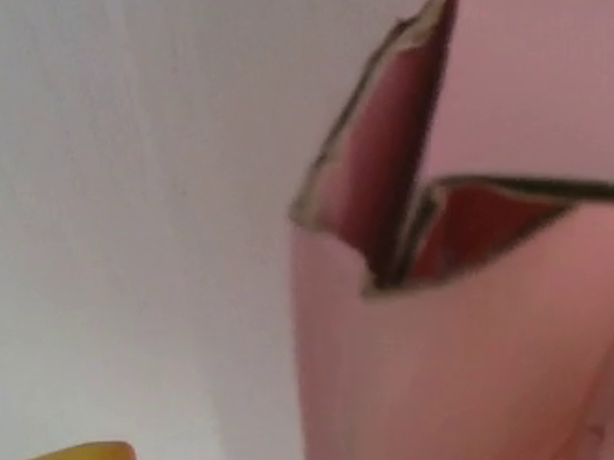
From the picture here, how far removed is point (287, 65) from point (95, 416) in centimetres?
8.3

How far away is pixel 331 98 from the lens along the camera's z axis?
0.080m

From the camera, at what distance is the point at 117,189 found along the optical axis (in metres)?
0.097

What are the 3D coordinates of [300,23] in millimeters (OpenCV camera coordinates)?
(-1, -21, 75)

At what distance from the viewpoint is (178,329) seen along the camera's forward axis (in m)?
0.113

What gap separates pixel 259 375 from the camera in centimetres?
11.7

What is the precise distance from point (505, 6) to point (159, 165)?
0.153 ft

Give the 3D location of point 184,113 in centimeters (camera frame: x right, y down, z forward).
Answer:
(-1.4, -1.4, 8.6)

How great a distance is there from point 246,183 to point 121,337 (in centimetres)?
4.1

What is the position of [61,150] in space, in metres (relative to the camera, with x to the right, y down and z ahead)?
(-0.031, -0.010, 0.095)

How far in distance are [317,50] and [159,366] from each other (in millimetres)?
65

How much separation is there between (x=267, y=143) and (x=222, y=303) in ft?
0.100

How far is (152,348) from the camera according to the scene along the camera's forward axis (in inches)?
4.62

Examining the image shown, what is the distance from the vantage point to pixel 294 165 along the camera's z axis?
8.8 cm

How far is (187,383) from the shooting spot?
4.78 inches

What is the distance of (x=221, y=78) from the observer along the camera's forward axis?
8.2cm

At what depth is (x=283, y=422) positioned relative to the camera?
12.4cm
